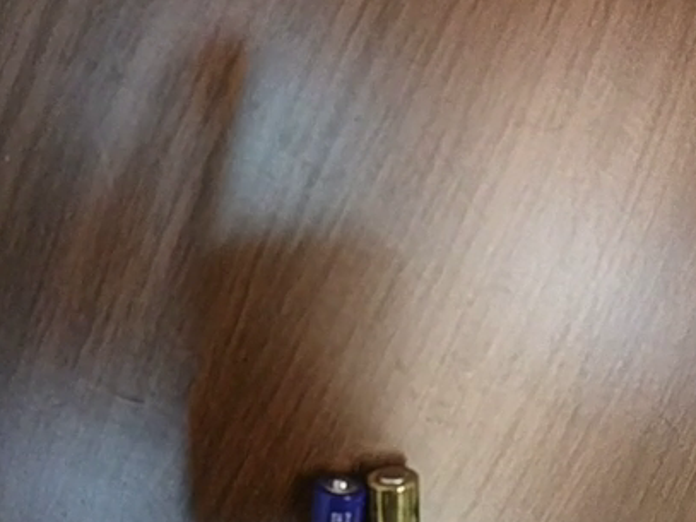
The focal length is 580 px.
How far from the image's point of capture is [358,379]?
10.9 cm

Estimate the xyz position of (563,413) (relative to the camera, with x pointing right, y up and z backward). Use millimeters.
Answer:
(47, -32, -115)

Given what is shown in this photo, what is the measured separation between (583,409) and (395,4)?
0.305ft

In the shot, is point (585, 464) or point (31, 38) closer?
point (31, 38)

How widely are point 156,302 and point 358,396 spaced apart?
0.139 feet

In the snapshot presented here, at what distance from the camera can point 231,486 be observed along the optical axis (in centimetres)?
10.7

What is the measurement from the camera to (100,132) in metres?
0.099

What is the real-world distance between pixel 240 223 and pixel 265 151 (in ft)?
0.046

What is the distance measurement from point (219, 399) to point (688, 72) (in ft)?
0.416

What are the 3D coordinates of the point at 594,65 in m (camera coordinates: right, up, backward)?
(0.053, 0.042, -0.112)

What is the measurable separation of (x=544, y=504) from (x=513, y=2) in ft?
0.356

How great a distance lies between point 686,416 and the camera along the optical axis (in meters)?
0.120

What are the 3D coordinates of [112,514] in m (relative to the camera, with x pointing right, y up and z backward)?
(-0.048, -0.052, -0.104)

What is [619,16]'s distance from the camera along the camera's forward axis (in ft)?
0.367

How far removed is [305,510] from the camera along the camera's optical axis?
10.9 cm

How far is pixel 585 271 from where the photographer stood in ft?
0.373

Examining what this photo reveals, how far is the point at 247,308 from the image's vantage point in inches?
4.14

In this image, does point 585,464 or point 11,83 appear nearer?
point 11,83

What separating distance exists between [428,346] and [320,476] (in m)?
0.034

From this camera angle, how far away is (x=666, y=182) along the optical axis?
4.55 inches
